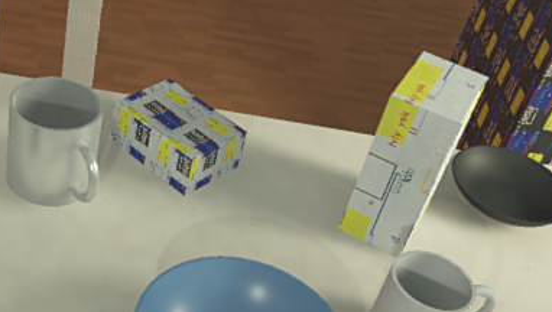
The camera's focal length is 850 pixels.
[request] Estimate the distance from the camera to the bowl near (x=510, y=187). (Unit: cm) Answer in JSON.
[reply] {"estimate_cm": 98.9}
[request] Estimate the distance from the camera to the point at (x=431, y=106). (Unit: cm) Answer in JSON.
[reply] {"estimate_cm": 76.8}
[request] Estimate the distance from the camera to the box near (x=177, y=136). (Unit: cm) Answer in JSON.
[reply] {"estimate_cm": 84.0}
[request] Estimate the distance from the camera to the point at (x=250, y=94). (Unit: cm) Answer in JSON.
[reply] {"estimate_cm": 275.0}
[request] Estimate the distance from the camera to the point at (x=481, y=288). (Unit: cm) Answer in JSON.
[reply] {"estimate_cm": 74.2}
